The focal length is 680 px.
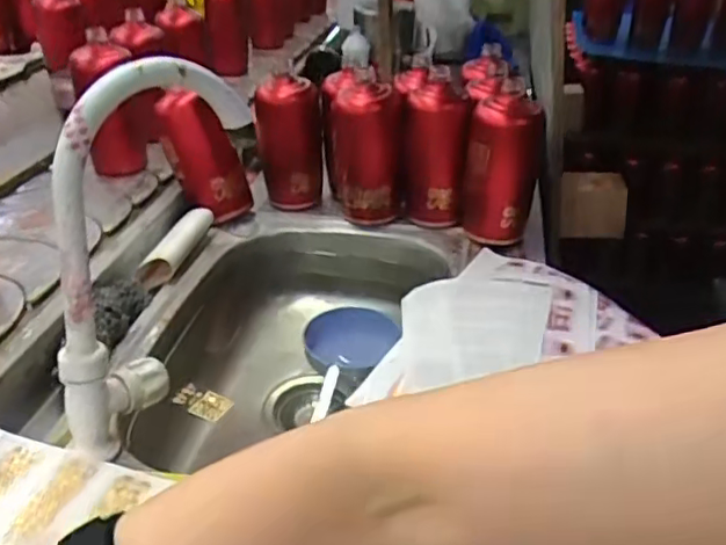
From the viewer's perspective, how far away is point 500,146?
2.616 ft

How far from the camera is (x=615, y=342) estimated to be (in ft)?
2.188

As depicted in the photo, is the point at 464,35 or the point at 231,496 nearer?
the point at 231,496

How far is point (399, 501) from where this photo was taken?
272 millimetres

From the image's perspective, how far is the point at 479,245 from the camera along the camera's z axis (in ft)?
2.717

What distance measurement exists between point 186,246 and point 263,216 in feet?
0.501

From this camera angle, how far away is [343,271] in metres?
0.906

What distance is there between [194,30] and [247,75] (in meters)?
0.355

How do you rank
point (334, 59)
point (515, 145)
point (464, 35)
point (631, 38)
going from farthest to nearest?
point (631, 38) > point (464, 35) > point (334, 59) > point (515, 145)

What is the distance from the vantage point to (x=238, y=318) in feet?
3.215

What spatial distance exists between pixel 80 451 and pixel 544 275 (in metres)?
0.507

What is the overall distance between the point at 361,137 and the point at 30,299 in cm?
42.4

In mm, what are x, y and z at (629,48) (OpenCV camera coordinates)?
(816, -688, 2080)

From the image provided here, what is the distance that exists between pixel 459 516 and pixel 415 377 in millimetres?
355

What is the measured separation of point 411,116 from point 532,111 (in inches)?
5.69

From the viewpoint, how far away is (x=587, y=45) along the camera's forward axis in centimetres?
210.0

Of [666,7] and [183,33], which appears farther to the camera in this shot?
[666,7]

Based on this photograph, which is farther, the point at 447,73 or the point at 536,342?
the point at 447,73

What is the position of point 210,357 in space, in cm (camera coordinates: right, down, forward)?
(-21.5, 12.0, 95.7)

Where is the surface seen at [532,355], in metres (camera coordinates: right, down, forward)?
(0.163, 0.079, 0.651)

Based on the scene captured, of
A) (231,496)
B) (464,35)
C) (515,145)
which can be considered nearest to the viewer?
(231,496)

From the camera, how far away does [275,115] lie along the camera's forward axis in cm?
86.3

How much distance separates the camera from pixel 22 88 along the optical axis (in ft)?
4.199
